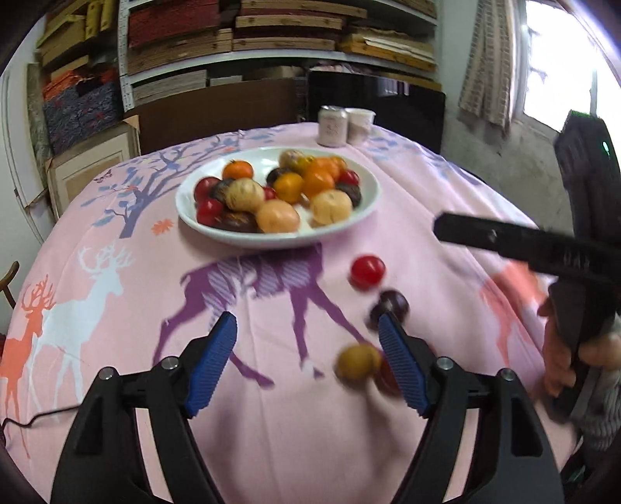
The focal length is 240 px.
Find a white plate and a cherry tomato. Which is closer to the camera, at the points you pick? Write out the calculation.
White plate: pixel (264, 158), depth ≈ 37.2 cm
Cherry tomato: pixel (367, 271), depth ≈ 19.4 cm
Compare the depths: 19.4 < 37.2
Closer to the camera: cherry tomato
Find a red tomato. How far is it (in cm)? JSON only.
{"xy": [210, 209], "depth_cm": 22.6}
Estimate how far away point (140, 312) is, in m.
0.174
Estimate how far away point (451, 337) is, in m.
0.163
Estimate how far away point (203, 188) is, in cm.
25.4
